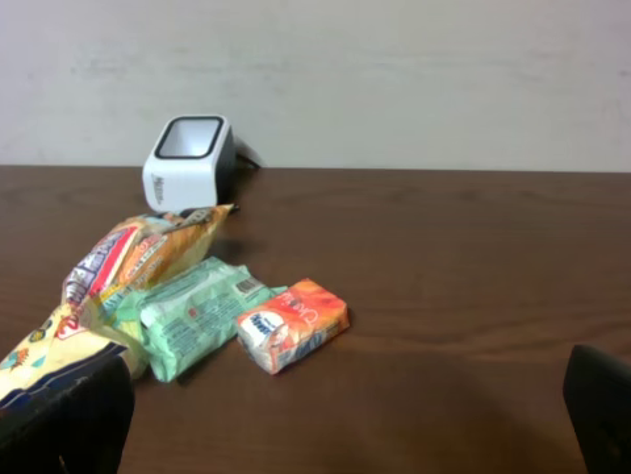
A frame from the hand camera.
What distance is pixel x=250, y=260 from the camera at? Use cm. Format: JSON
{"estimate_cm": 42.7}

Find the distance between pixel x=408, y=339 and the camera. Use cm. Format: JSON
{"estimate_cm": 32.2}

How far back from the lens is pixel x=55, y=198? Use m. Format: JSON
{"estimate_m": 0.583}

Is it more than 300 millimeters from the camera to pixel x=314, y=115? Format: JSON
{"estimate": true}

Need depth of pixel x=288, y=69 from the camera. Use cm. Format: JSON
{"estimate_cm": 56.0}

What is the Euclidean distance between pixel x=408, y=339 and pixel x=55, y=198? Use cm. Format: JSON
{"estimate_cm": 50.7}

